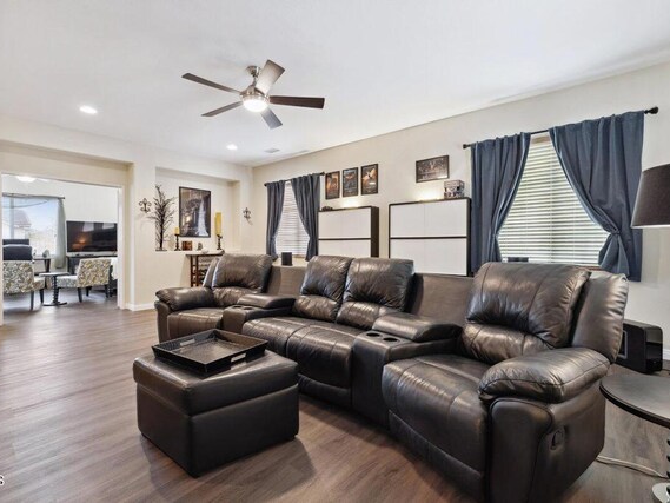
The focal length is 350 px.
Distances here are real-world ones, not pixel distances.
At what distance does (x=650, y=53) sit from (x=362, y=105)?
9.16ft

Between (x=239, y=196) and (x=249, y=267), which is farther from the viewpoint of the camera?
(x=239, y=196)

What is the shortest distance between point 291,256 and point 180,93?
335 cm

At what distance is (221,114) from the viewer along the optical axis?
183 inches

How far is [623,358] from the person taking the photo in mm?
3134

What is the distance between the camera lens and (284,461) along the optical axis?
179 cm

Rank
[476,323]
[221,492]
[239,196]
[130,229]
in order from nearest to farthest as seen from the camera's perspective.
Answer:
[221,492]
[476,323]
[130,229]
[239,196]

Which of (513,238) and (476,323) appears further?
(513,238)

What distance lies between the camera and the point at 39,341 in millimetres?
3975

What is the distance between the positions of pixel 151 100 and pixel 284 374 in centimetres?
387

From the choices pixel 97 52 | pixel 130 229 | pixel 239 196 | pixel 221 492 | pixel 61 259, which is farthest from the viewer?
pixel 61 259

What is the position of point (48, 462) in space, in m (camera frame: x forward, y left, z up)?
(1.75, 1.46, -1.08)

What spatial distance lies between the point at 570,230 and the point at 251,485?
3.97m

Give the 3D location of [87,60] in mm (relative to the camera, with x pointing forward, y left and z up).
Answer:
(3230, 2335, 1798)

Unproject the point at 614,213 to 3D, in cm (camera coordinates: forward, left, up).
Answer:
(346, -275, 37)

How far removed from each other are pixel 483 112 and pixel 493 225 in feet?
4.83

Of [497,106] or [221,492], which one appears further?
[497,106]

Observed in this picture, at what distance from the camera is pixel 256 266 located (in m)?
3.85

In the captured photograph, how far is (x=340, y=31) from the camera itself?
9.35ft

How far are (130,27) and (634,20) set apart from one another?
3.98 m

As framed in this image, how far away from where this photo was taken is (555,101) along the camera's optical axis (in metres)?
3.92

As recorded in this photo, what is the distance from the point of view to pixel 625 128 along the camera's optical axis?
342 cm

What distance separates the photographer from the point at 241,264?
3915 millimetres
